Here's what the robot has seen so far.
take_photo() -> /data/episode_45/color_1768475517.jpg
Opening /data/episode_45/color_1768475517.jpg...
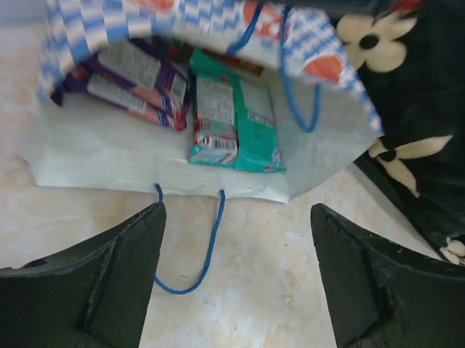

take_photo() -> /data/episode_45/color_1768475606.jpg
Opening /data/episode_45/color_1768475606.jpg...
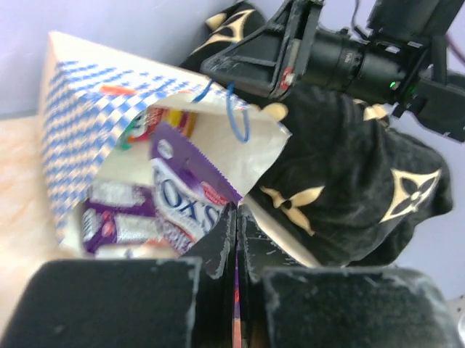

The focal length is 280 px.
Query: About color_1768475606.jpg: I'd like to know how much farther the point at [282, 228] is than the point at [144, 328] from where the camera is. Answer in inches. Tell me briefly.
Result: Close to 23.4 inches.
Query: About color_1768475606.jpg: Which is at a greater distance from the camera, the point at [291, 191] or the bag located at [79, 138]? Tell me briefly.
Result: That's the point at [291, 191].
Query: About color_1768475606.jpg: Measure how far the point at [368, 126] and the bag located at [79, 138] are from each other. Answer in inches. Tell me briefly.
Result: 19.7 inches or so.
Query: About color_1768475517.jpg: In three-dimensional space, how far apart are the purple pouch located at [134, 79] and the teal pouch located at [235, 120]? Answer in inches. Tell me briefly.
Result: Somewhere around 5.1 inches.
